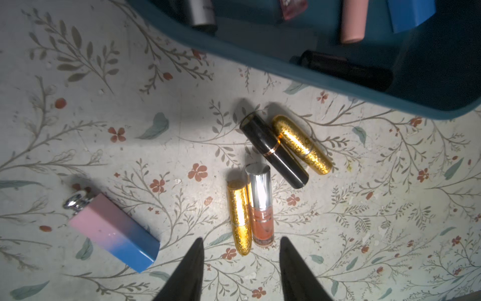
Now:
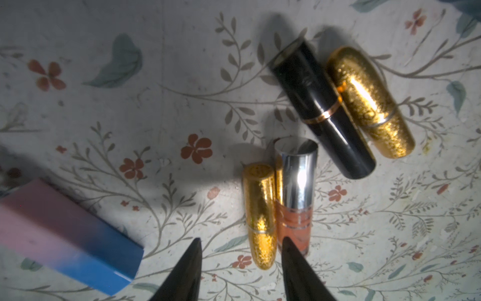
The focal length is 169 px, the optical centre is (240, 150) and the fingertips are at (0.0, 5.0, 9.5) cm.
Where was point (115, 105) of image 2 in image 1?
[151, 148]
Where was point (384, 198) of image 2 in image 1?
[328, 203]
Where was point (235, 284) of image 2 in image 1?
[225, 273]
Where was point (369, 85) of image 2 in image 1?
[294, 135]
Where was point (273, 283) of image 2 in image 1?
[254, 273]
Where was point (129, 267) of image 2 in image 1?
[152, 253]
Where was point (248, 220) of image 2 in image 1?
[231, 218]
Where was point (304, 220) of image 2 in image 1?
[266, 215]
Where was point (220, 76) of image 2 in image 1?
[212, 130]
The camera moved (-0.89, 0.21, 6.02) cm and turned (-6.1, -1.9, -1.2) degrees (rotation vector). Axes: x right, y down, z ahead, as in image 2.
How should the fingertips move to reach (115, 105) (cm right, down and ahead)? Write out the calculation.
Same point in image 1: (151, 148)
Lens distortion: small
Corrected for the turn = (151, 148) rotated by (6.1, 1.9, 1.2) degrees = (158, 128)
Disparity in x = 158 - 115 = 43 px
Pixels from centre = 158 - 240 = -82 px
Depth = (focal length * move right - pixels from centre * move ahead) / disparity = (169 * (-0.89) - (-82) * 6.02) / 43 = (-150.41 - (-493.64)) / 43 = 343.23 / 43 = 8.0 cm
Right of the camera = (x - centre x) * depth / focal length = (115 - 240) * 8.0 / 169 = -5.9 cm
Down from the camera = (y - centre y) * depth / focal length = (105 - 150) * 8.0 / 169 = -2.1 cm
From the fingertips = (right, down, depth) - fingertips = (-5.9, -2.1, 8.0) - (0.0, 5.0, 9.5) = (-5.9, -7.1, -1.5) cm
If I closed now, would that point be between the fingertips? no
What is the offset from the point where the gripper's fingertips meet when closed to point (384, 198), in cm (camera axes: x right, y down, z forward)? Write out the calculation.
Same point in image 1: (328, 203)
Lens distortion: small
Corrected for the turn = (328, 203) rotated by (6.1, 1.9, 1.2) degrees = (332, 186)
Disparity in x = 332 - 384 = -52 px
Pixels from centre = 332 - 240 = 92 px
Depth = (focal length * move right - pixels from centre * move ahead) / disparity = (169 * (-0.89) - 92 * 6.02) / (-52) = (-150.41 - 553.84) / (-52) = -704.25 / (-52) = 13.5 cm
Right of the camera ≈ 11.6 cm
Down from the camera ≈ 3.6 cm
From the fingertips = (right, down, depth) - fingertips = (11.6, 3.6, 13.5) - (0.0, 5.0, 9.5) = (11.6, -1.4, 4.0) cm
If I closed now, would that point be between the fingertips? no
